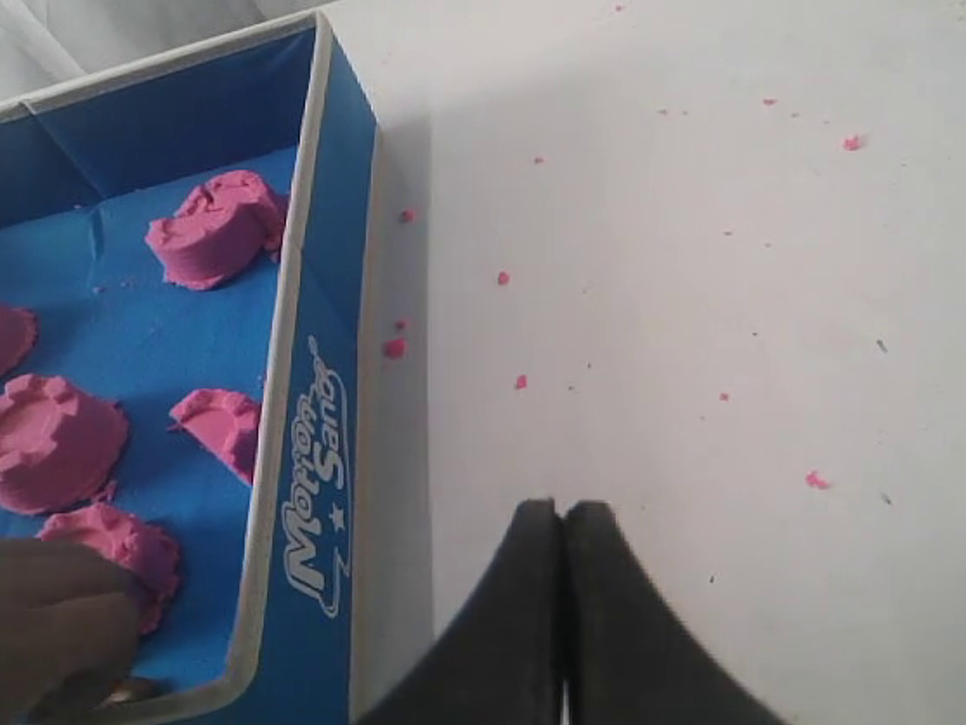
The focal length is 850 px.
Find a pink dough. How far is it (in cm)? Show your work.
Position in the image: (117, 535)
Edges: (76, 512), (170, 597)
Apparent span = √((170 − 76)² + (597 − 512)²) = 127 px
Real span ≈ 5.5 cm
Distance = focal length × real span / apparent span = 850 × 5.5 / 127 = 36.8 cm
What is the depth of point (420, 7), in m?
0.670
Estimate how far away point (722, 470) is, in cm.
36.3
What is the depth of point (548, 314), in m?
0.442
